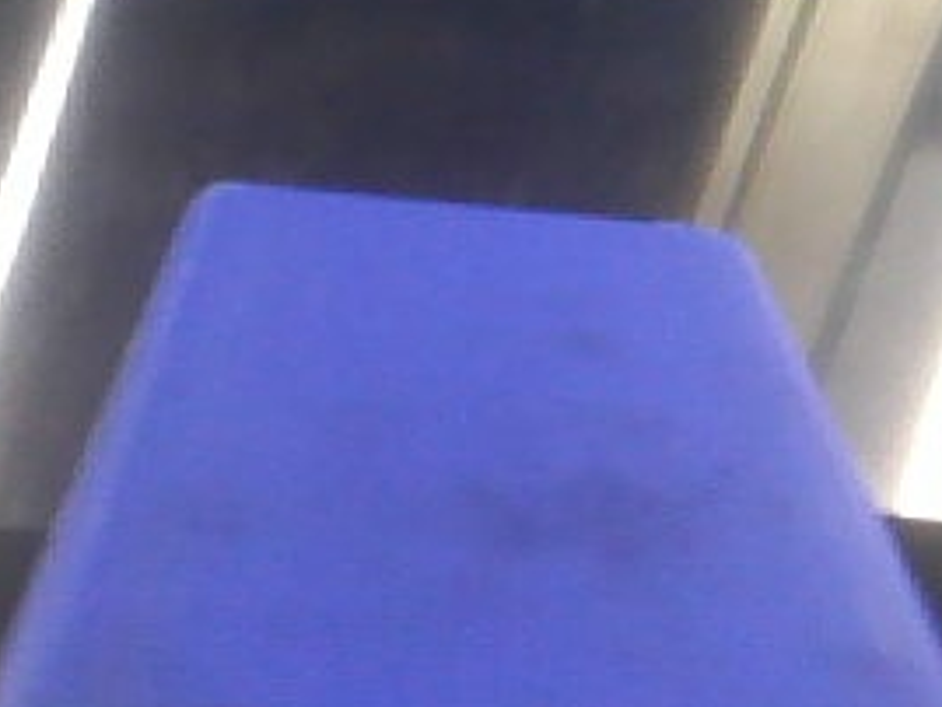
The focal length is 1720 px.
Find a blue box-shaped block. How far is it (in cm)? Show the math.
Pixel: (474, 645)
Opposite edges: (15, 628), (929, 628)
Apparent size = 929 - 15 = 914 px
Physical size ≈ 4.0 cm
Distance from the camera = focal length * physical size / apparent size = 1720 * 4.0 / 914 = 7.5 cm
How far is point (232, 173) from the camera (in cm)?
32.4
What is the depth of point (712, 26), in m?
0.371
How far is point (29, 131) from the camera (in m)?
0.321
